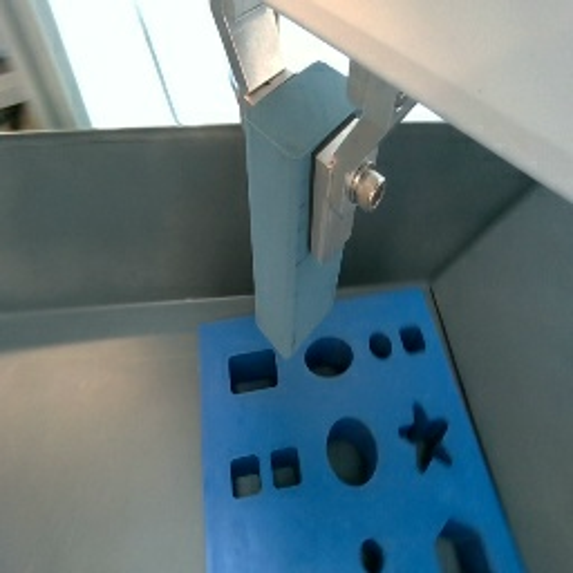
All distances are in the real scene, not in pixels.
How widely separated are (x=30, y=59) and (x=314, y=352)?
0.330m

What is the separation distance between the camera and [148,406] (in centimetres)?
34.7

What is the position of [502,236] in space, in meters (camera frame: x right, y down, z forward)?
(0.237, -0.040, 0.369)

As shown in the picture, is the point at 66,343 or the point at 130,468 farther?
the point at 66,343

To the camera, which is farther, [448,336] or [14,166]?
[448,336]

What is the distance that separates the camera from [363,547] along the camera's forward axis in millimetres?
267

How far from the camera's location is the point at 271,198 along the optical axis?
0.133 metres

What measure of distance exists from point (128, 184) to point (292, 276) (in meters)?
0.245

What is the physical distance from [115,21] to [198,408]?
30.0cm

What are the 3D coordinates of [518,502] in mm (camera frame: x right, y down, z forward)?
(212, 145, 308)

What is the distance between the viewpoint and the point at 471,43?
0.062 m

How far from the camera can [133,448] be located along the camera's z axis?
0.329m

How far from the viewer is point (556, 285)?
1.058ft

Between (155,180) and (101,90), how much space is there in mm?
119

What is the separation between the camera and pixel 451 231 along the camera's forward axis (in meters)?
0.388

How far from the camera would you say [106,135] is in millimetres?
307

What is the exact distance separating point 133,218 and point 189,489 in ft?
0.665

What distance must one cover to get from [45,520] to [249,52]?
1.111 feet

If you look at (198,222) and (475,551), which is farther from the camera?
(198,222)

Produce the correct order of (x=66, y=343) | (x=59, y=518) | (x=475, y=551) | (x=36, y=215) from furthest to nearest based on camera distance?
(x=66, y=343) → (x=36, y=215) → (x=59, y=518) → (x=475, y=551)

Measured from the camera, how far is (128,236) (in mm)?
357

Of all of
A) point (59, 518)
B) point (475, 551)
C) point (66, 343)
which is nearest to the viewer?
point (475, 551)

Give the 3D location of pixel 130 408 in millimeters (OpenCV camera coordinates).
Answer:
(-149, 91, 346)
